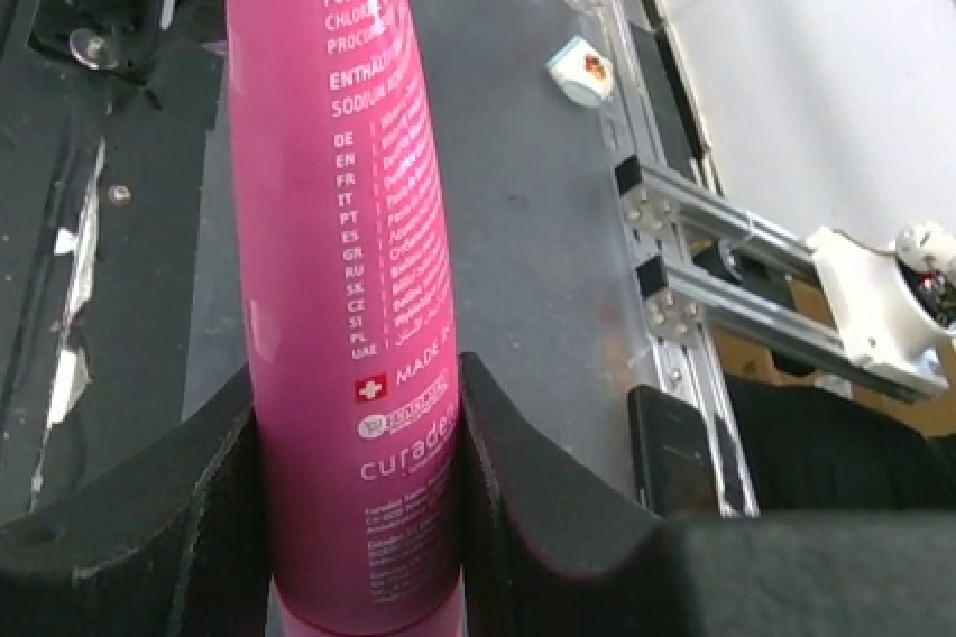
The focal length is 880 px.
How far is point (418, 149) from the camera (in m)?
0.098
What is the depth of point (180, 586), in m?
0.075
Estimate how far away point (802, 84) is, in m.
2.570
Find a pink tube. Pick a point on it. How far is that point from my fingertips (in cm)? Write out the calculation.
Where the fingertips would meet: pixel (369, 371), depth ≈ 14.9 cm
Pink tube: pixel (335, 158), depth ≈ 9.1 cm
Forward = object depth - fingertip depth = 9.1 - 14.9 = -5.8 cm
Right of the fingertips ≈ -0.1 cm
Down from the fingertips ≈ -2.9 cm
Distance = sqrt(forward^2 + right^2 + down^2) = sqrt((-5.8)^2 + (-0.1)^2 + (-2.9)^2) = 6.5 cm
